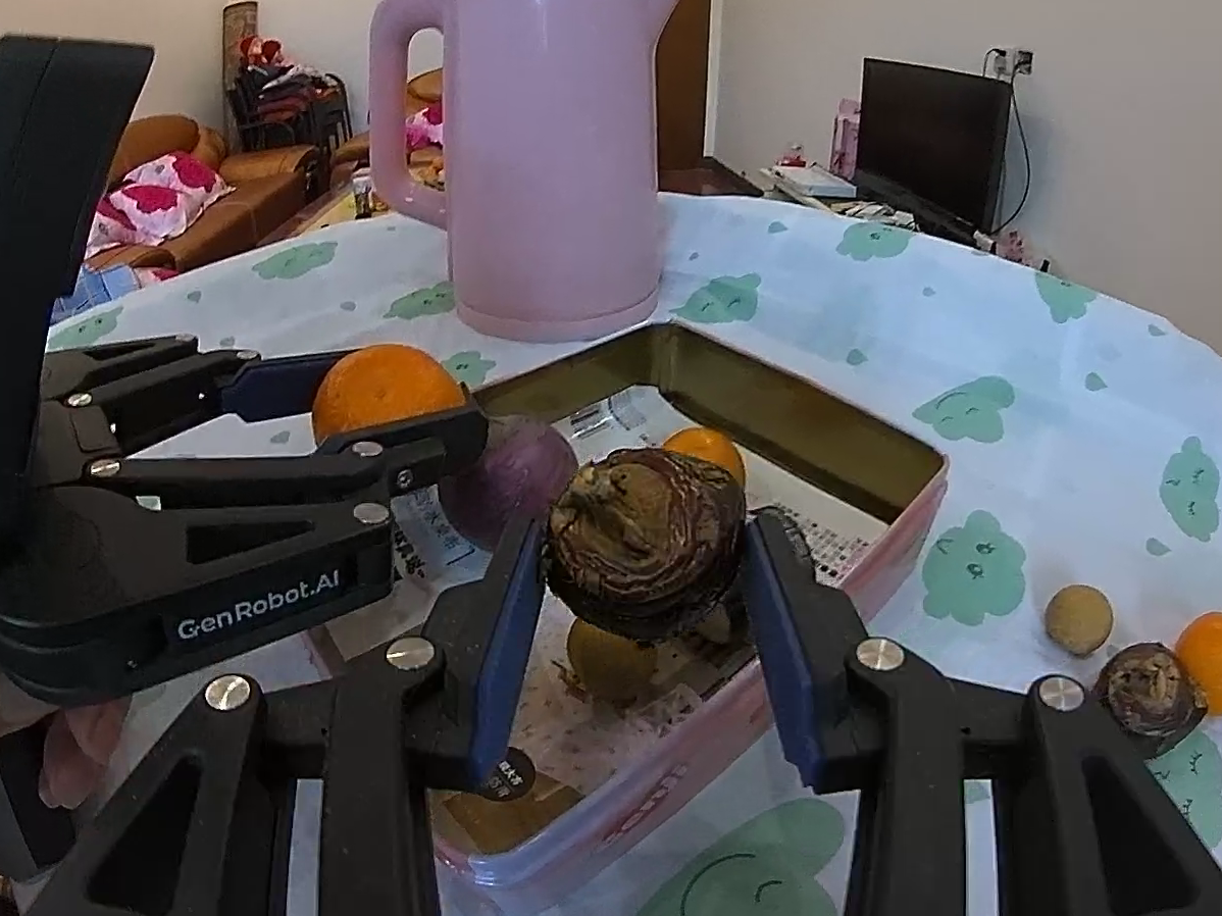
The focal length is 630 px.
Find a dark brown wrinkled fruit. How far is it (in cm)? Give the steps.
Location: (645, 523)
Edges: (639, 640), (649, 449)
Span in pixels = sqrt((649 - 639)^2 + (640 - 449)^2) = 191 px
Physical span: about 3.7 cm
Depth = focal length * physical span / span in pixels = 630 * 3.7 / 191 = 12.2 cm
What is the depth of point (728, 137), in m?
3.912
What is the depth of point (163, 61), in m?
2.556
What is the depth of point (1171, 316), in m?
1.017
